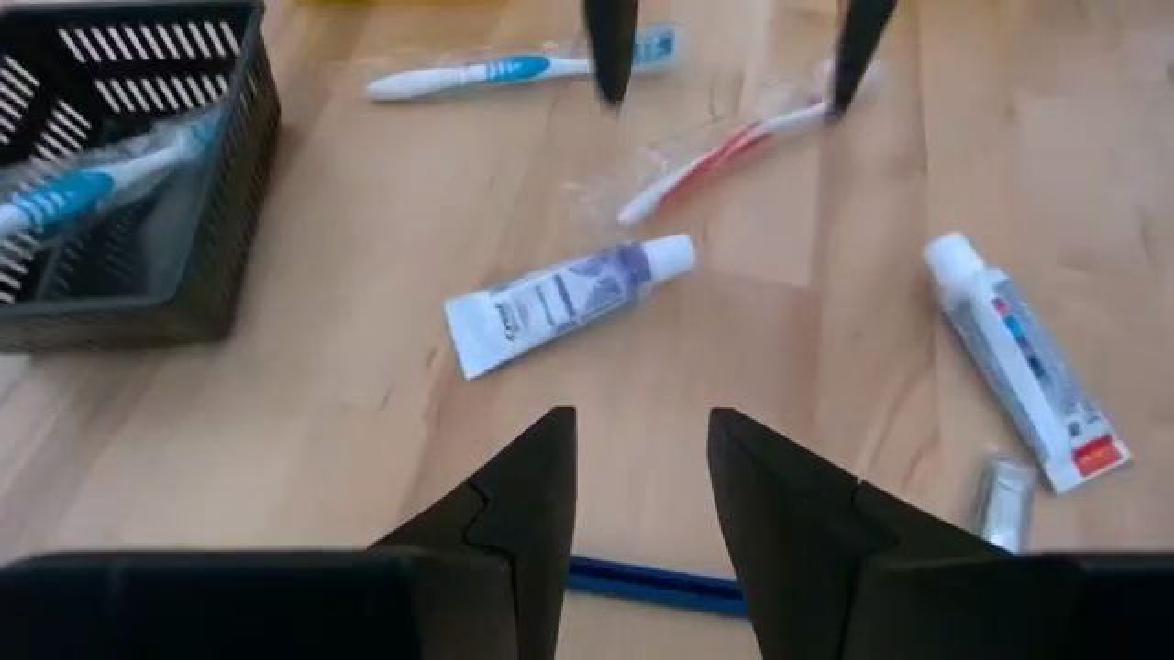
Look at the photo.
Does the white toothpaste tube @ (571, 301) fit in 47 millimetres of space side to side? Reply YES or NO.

YES

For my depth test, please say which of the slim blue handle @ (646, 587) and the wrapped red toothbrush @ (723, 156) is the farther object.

My answer is the wrapped red toothbrush.

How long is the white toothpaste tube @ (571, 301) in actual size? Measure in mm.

Roughly 100 millimetres at its longest.

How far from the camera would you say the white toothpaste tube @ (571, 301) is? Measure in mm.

Estimated at 227 millimetres.

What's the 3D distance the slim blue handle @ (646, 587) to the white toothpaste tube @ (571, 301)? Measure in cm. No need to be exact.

Straight line: 10 centimetres.

